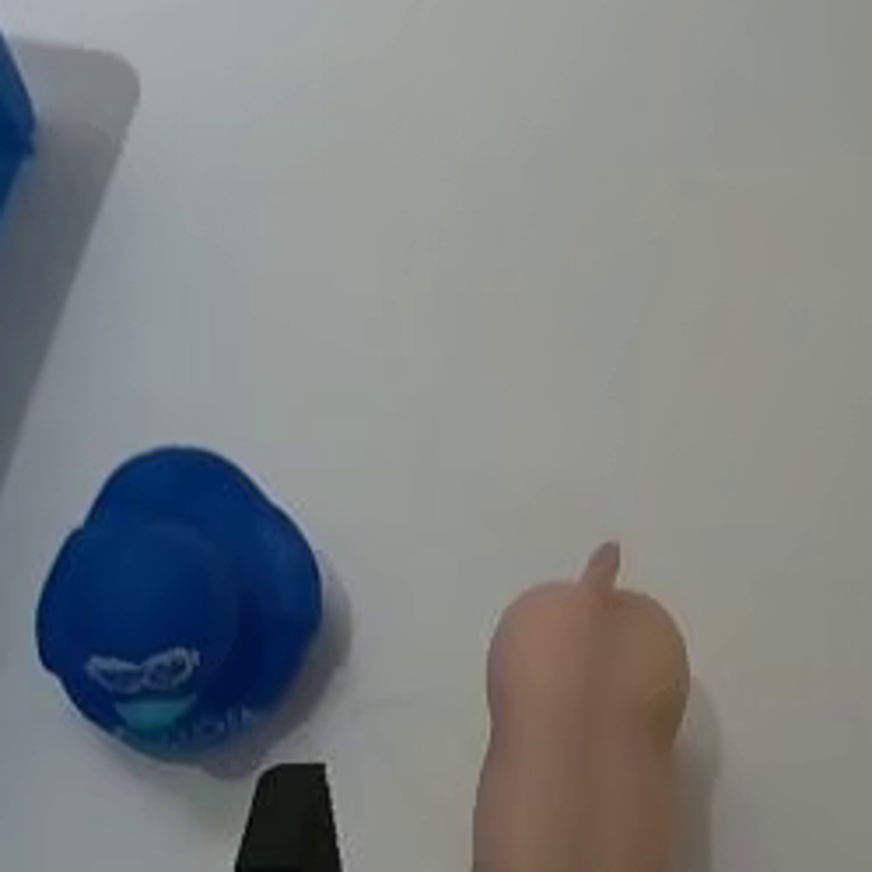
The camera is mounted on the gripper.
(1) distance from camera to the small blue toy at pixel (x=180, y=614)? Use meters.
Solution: Roughly 0.206 meters.
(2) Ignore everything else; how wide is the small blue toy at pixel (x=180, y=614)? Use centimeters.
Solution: Approximately 4.2 centimeters.
